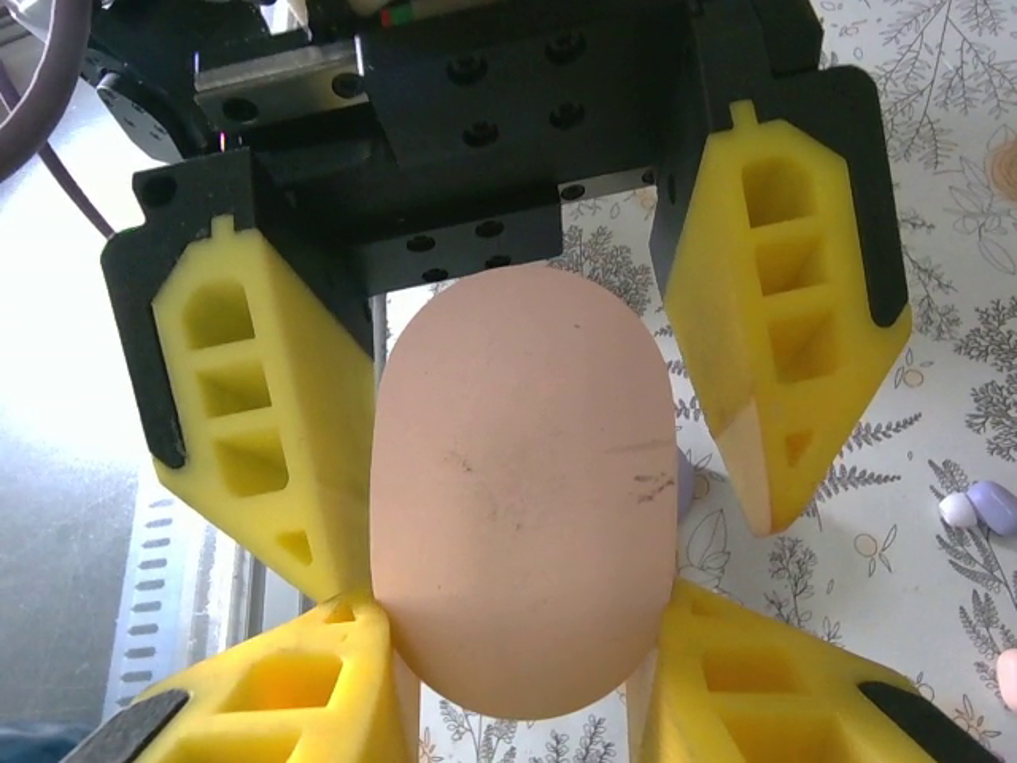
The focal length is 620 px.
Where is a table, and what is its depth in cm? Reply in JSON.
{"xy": [954, 175], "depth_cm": 28.5}
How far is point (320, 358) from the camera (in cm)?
10.6
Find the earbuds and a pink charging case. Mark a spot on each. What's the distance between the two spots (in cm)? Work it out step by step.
Earbuds: at (982, 511), depth ~ 22.3 cm
Pink charging case: at (523, 461), depth ~ 7.9 cm
Difference in the image plane ~ 17.3 cm
Depth difference = 22.3 - 7.9 = 14.4 cm
Straight-line distance = sqrt(difference in the image plane**2 + depth difference**2) = sqrt(17.3**2 + 14.4**2) = 22.5 cm
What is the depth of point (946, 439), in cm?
24.5
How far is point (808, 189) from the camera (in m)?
0.095
